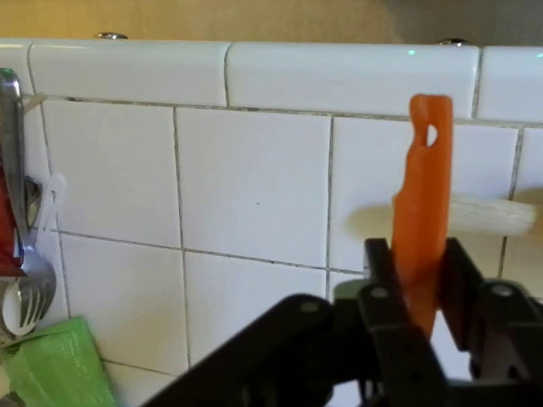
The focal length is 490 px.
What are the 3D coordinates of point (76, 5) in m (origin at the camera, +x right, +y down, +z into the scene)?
(-0.598, -0.613, 1.615)

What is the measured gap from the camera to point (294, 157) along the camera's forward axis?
0.324 m

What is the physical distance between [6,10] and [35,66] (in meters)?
1.593

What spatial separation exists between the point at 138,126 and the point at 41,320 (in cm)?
20.6

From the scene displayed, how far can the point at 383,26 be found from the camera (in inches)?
48.80

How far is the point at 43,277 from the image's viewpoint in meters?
0.423

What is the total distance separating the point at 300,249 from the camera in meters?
0.339

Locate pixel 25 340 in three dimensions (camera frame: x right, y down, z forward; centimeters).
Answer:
(-20.3, 11.5, 43.5)

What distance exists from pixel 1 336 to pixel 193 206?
0.240m

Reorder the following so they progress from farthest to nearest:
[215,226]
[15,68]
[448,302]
[15,68]
[215,226]
[448,302]

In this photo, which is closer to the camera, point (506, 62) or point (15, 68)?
point (506, 62)

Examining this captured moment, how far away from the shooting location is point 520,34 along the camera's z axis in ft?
3.630

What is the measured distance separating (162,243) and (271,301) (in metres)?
0.095

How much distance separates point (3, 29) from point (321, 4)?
1106mm

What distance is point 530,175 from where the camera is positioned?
0.890ft

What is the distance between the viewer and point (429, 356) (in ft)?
0.299

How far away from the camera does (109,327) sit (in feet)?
1.393

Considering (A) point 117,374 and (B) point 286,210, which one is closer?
(B) point 286,210

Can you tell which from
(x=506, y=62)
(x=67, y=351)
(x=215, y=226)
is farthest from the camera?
(x=67, y=351)

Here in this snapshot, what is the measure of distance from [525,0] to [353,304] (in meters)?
1.217

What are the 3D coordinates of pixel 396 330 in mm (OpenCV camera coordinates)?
(26, 27, 100)

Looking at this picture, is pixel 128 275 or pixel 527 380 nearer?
pixel 527 380

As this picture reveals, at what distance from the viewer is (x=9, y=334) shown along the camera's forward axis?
0.455 meters
